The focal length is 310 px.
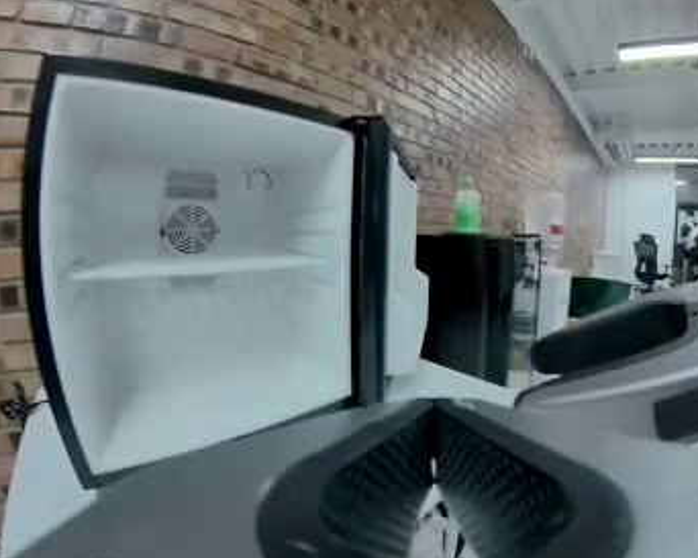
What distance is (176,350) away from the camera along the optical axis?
21.22 inches

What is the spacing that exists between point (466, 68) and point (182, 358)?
159.0 cm

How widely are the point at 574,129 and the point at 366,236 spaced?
12.087 feet

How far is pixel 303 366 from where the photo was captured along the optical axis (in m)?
0.606

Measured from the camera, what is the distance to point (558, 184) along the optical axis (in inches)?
91.05

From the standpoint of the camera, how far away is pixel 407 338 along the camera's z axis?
51.1 cm

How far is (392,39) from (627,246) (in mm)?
5501

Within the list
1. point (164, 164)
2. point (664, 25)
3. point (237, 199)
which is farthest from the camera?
point (664, 25)

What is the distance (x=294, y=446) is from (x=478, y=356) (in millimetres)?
912

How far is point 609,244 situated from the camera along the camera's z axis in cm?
418.0

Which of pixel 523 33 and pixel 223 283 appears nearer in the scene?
pixel 223 283

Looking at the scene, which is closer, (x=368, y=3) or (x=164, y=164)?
(x=164, y=164)

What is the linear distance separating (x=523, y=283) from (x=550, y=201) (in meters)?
0.983

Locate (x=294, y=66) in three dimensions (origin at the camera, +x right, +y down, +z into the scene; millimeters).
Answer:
(-174, -576, 754)

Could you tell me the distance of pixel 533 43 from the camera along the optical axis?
5.518 ft

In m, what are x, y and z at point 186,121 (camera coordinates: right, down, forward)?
(-0.219, -0.196, 0.366)

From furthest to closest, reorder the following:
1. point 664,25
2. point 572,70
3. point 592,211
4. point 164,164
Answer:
1. point 592,211
2. point 572,70
3. point 664,25
4. point 164,164

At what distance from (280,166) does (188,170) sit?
169mm

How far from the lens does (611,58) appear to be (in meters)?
1.926

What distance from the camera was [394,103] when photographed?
0.994 metres

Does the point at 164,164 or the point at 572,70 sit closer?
the point at 164,164

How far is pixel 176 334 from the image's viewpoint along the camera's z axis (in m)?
0.537

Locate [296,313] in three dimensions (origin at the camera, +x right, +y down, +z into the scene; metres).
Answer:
(-0.104, 0.069, 0.627)
